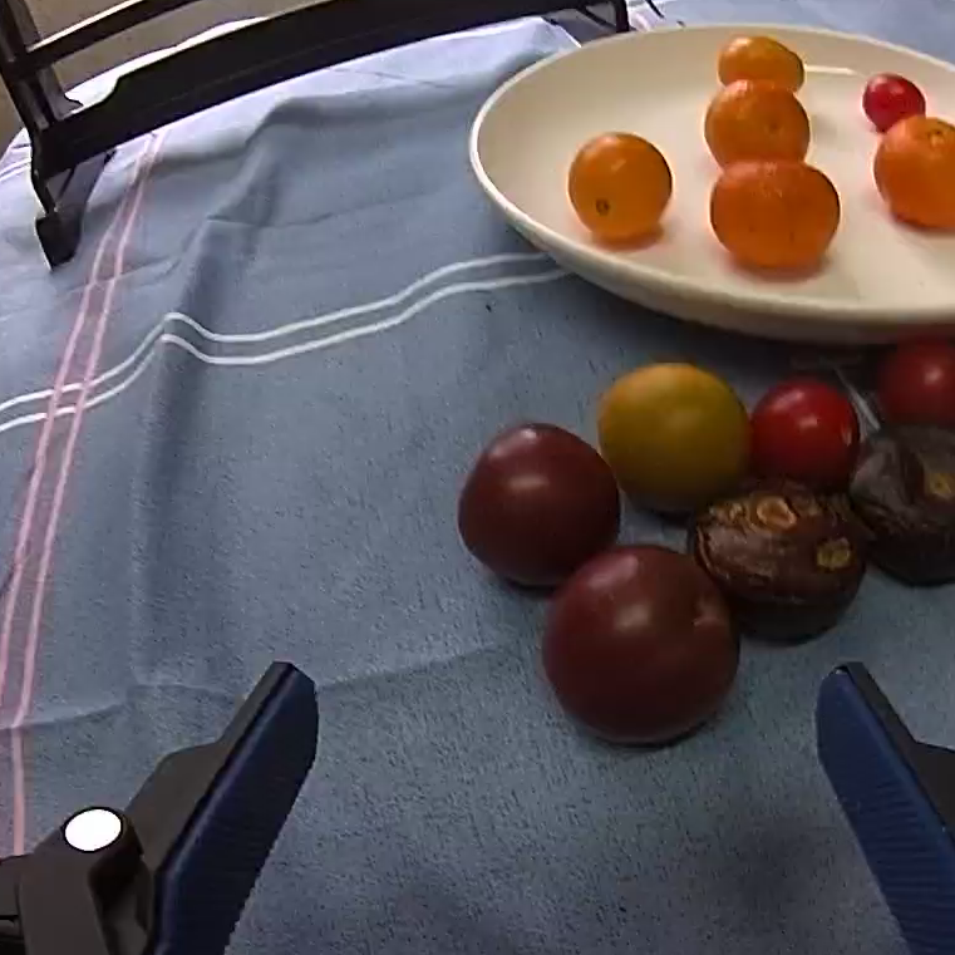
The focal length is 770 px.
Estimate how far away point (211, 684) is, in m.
0.175
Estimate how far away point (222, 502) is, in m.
0.218
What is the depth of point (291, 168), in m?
0.353
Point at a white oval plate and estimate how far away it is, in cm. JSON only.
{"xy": [886, 275], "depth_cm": 25.0}
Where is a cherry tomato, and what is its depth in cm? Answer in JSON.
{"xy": [802, 423], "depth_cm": 19.2}
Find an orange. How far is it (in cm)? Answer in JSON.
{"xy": [928, 162], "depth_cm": 24.5}
